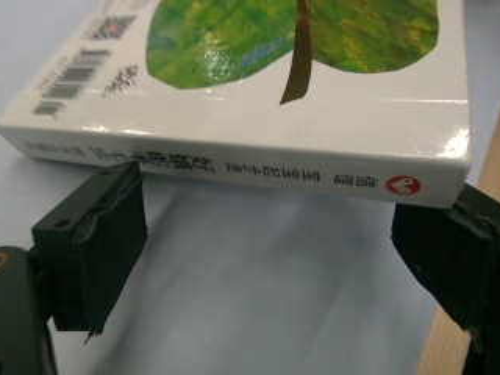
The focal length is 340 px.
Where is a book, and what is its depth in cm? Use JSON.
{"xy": [292, 94], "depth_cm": 8.0}
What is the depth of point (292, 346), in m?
0.10
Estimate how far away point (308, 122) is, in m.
0.07
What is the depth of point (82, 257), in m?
0.07
